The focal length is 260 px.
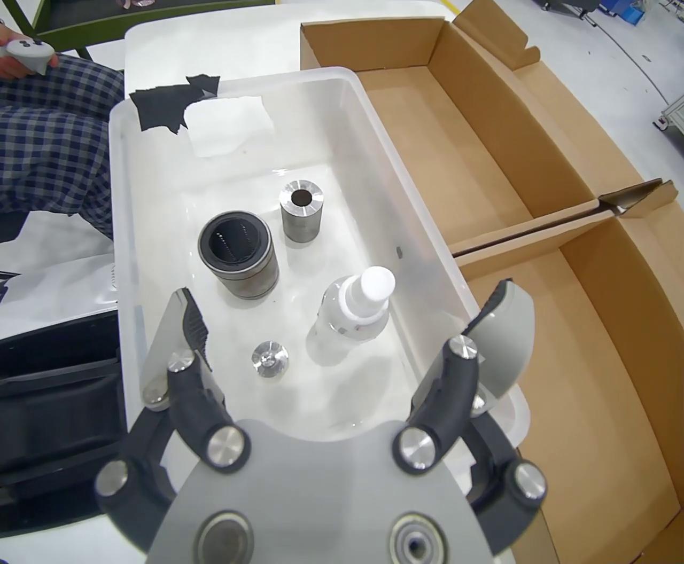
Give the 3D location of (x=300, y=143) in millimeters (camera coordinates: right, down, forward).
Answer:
(-32, -133, 268)

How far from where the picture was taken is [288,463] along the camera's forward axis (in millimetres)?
55

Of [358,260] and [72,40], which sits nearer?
[358,260]

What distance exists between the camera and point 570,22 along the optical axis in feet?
7.295

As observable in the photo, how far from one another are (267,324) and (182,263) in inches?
4.00

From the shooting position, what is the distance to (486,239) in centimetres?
20.5

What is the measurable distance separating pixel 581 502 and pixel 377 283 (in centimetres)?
30.2

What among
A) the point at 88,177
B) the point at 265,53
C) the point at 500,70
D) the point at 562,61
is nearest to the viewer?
the point at 500,70

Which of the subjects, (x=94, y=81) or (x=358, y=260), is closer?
(x=358, y=260)

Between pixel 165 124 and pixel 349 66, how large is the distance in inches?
10.75

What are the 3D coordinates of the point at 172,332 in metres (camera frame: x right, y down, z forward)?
(-0.058, 0.023, 0.093)

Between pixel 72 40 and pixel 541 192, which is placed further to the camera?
pixel 72 40

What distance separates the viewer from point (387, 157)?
0.188 metres

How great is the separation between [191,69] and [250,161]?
0.705 ft

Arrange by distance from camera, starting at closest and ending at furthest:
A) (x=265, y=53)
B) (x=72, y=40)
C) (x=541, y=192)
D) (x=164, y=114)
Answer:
(x=164, y=114)
(x=541, y=192)
(x=265, y=53)
(x=72, y=40)

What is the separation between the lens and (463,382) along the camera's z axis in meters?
0.073

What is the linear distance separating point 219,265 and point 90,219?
48.5 centimetres

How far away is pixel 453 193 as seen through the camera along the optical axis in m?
0.299

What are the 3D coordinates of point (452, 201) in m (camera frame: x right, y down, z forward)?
(0.143, -0.081, 0.294)

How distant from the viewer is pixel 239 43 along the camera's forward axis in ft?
1.219

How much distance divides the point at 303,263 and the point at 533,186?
0.935 ft

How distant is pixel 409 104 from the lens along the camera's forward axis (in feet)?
1.140

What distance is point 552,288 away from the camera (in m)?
0.265
